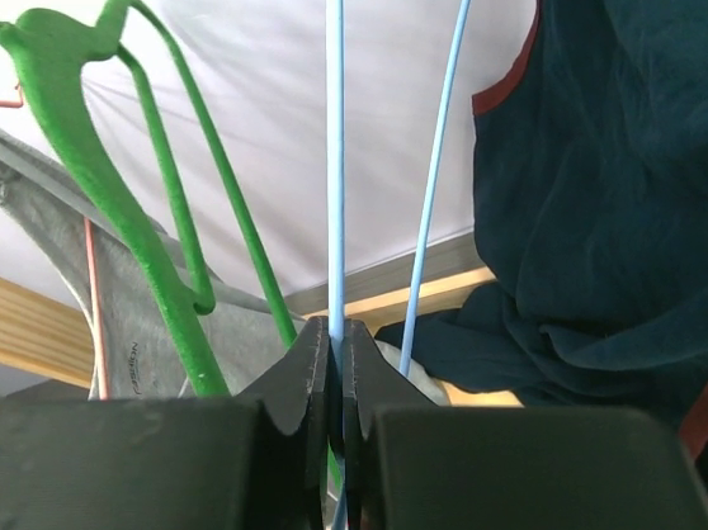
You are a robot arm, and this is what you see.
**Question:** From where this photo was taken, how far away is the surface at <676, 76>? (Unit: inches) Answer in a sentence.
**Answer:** The distance from the camera to the surface at <676, 76> is 6.7 in.

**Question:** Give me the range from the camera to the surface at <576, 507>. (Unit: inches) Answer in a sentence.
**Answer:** The distance from the camera to the surface at <576, 507> is 1.2 in.

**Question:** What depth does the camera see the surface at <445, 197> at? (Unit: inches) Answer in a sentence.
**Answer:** The estimated depth of the surface at <445, 197> from the camera is 22.5 in.

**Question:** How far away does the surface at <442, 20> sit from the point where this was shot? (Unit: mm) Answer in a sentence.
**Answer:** Looking through the camera, the surface at <442, 20> is about 387 mm away.

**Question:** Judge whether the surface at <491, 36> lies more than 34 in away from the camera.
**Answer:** No.

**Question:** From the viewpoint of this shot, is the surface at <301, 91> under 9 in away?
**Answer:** No.

